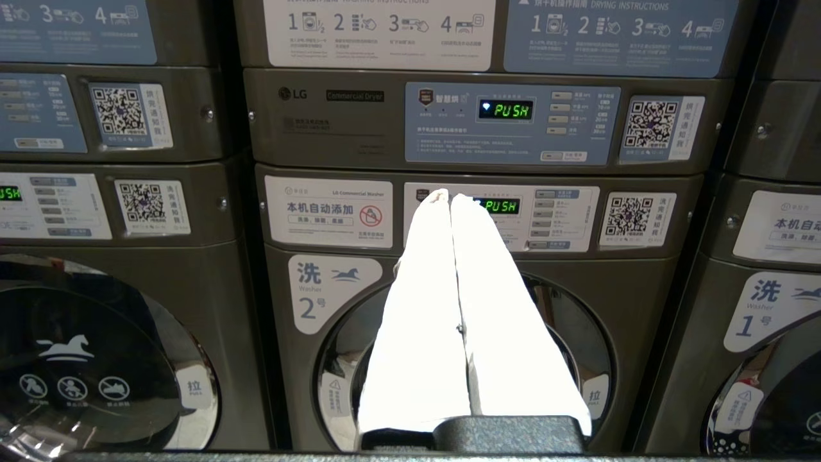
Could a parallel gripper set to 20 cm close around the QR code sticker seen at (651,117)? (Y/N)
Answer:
Y
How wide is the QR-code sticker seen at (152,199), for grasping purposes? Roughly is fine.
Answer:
approximately 10 cm
